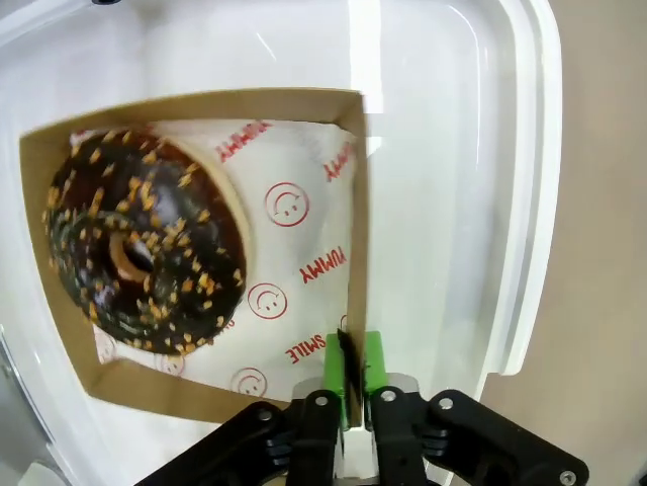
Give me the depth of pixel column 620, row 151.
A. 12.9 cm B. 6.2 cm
A. 12.9 cm
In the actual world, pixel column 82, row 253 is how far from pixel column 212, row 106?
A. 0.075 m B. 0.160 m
A. 0.075 m
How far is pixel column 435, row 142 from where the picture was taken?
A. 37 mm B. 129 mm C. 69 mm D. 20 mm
B. 129 mm
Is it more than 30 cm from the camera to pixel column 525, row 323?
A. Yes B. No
B. No
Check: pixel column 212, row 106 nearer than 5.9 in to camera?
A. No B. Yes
B. Yes
